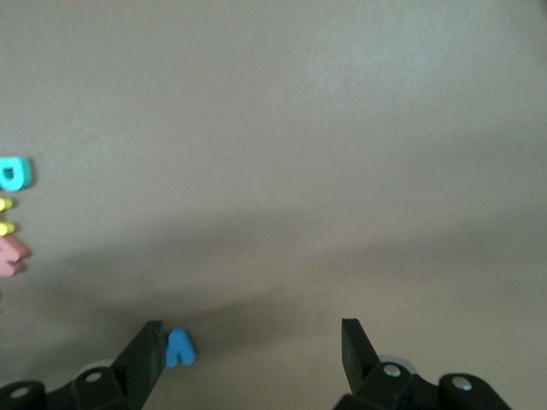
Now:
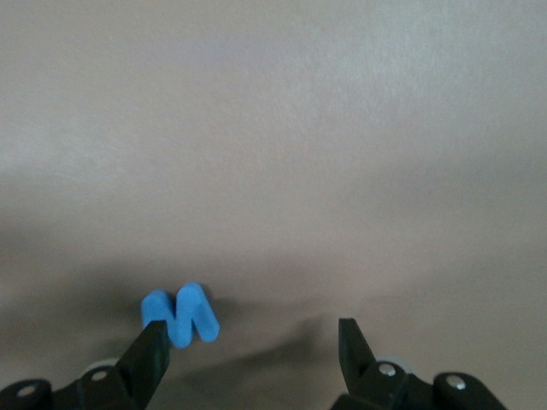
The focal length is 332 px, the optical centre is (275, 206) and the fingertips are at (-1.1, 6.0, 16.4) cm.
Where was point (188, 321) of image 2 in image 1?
[176, 353]
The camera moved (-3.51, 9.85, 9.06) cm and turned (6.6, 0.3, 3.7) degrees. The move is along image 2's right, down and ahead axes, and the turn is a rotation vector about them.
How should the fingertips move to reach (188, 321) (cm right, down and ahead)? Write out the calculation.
Match in image 1: (176, 353)
Lens distortion: small
Without the rotation = (176, 353) rotated by (-6.6, -0.3, -3.7) degrees = (179, 408)
Parallax in y = 408 - 321 = 87 px
Pixels from centre = 408 - 206 = 202 px
Depth = (focal length * move down - pixels from centre * move ahead) / parallax = (332 * 9.85 - 202 * 9.06) / 87 = (3270.2 - 1830.12) / 87 = 1440.08 / 87 = 16.6 cm
Right of the camera = (x - centre x) * depth / focal length = (188 - 275) * 16.6 / 332 = -4.4 cm
Down from the camera = (y - centre y) * depth / focal length = (321 - 206) * 16.6 / 332 = 5.8 cm
From the fingertips = (right, down, depth) - fingertips = (-4.4, 5.8, 16.6) - (-1.1, 6.0, 16.4) = (-3.3, -0.2, 0.2) cm
Is that point where the fingertips would close? maybe
